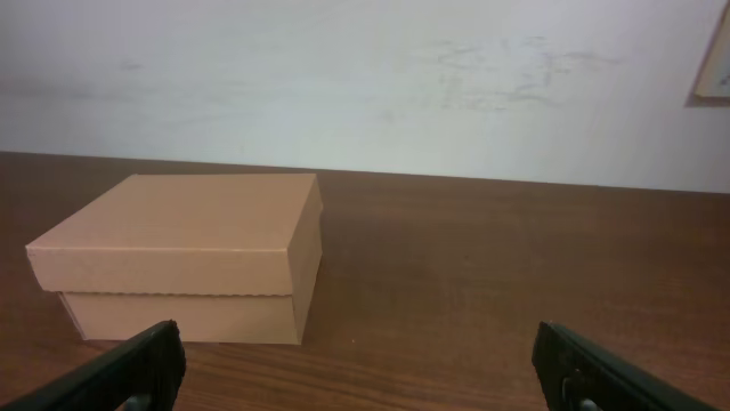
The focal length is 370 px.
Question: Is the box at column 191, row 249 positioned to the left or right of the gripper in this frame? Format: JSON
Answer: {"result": "left"}

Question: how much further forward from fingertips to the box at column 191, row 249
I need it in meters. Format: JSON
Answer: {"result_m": 0.154}

